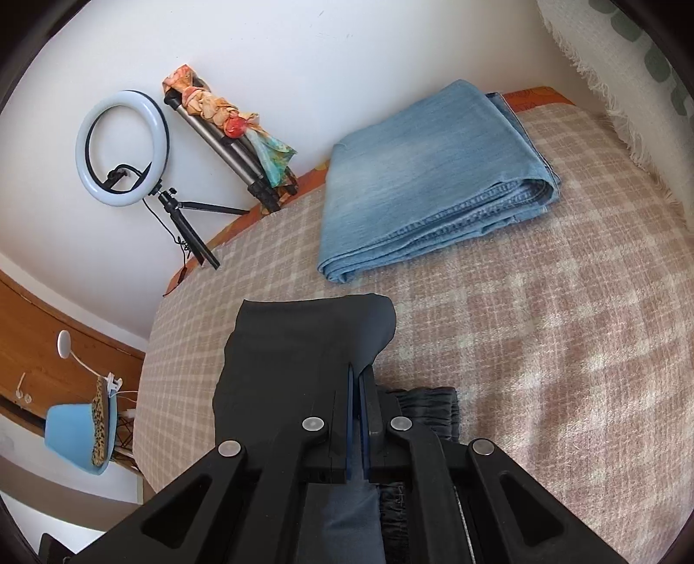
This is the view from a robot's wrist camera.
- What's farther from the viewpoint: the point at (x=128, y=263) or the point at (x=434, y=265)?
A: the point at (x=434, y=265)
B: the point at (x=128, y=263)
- B
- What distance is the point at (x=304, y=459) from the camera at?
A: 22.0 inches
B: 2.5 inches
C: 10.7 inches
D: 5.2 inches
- B
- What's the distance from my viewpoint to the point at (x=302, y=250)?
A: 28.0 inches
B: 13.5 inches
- B
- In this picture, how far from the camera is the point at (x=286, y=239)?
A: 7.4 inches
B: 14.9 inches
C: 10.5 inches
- B
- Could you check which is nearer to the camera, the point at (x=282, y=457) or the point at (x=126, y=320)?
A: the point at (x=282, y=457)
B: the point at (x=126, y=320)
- A
